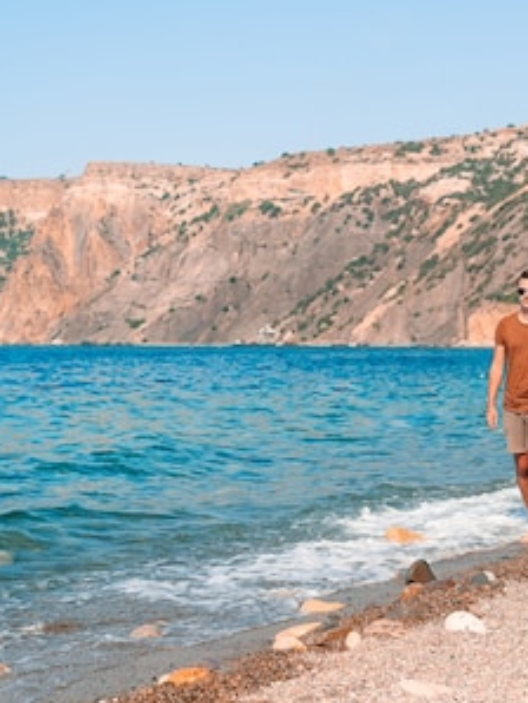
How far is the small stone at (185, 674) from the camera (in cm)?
643.0
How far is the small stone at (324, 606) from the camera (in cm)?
891.4
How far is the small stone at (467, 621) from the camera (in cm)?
695.7
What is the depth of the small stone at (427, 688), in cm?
555.1
